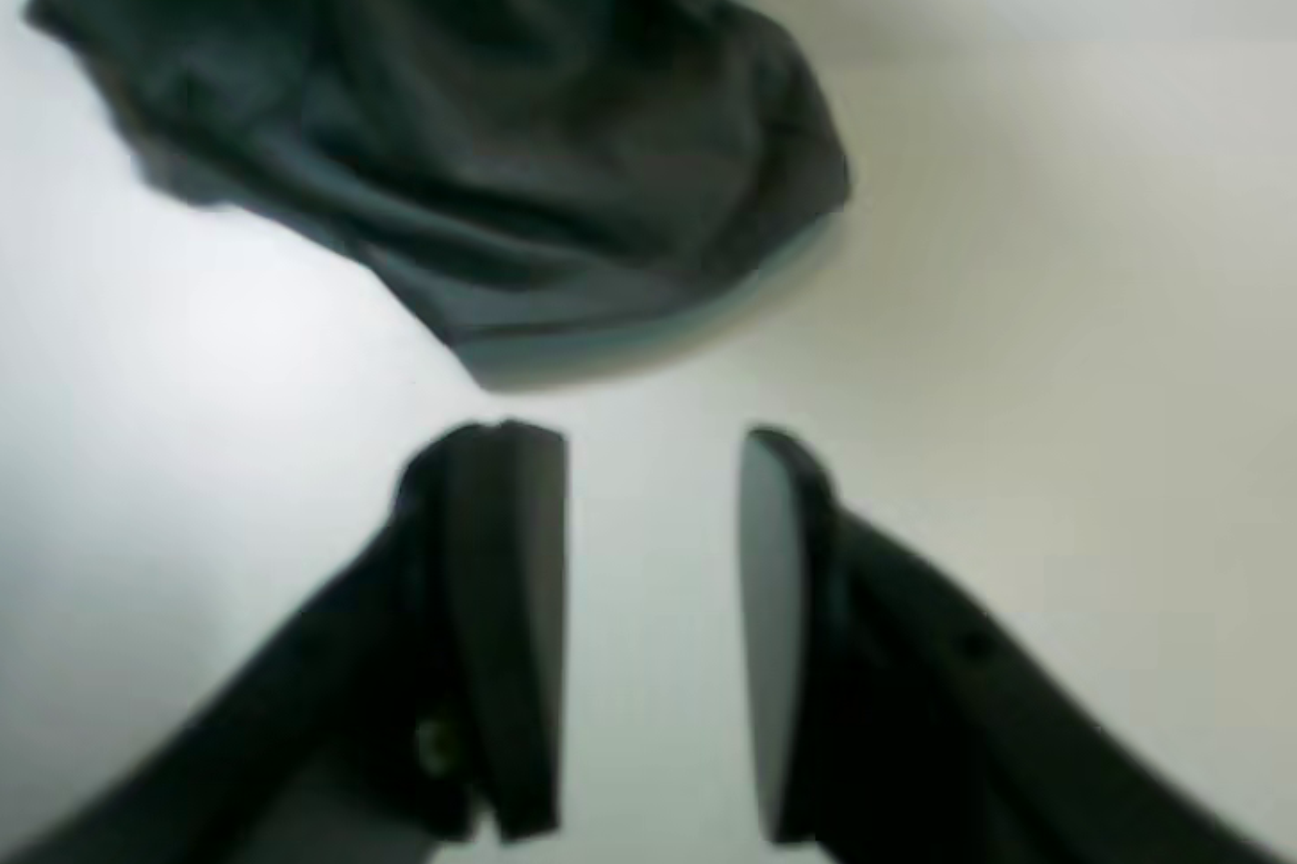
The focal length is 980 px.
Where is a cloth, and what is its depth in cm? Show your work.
Location: (489, 99)
Endpoints: (125, 135), (835, 135)
Size in the image = 835 - 125 = 710 px
Physical size ≈ 20.8 cm
Depth = focal length * physical size / size in the image = 980 * 20.8 / 710 = 28.7 cm
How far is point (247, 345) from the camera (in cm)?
25.9
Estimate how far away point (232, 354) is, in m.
0.257
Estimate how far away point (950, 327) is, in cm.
28.4
